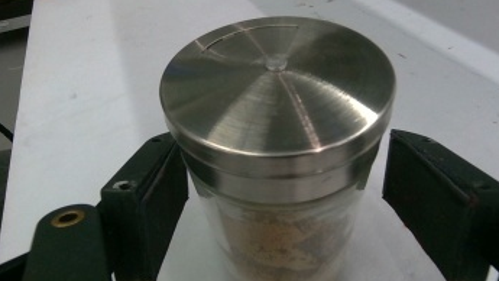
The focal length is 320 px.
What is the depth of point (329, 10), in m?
0.300
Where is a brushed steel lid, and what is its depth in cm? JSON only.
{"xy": [276, 86], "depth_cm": 6.3}
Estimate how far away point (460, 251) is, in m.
0.068
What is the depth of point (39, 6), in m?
0.375
